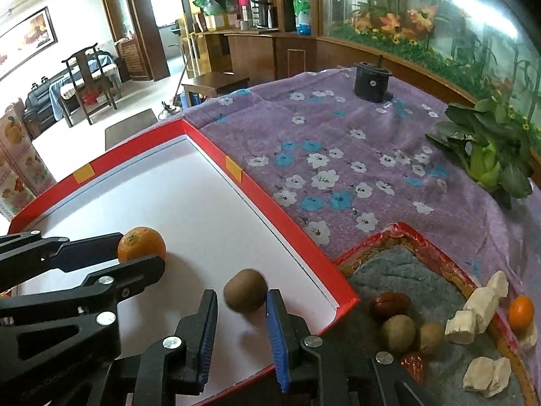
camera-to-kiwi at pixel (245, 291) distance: 12.1 cm
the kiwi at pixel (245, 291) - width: 2.5 cm
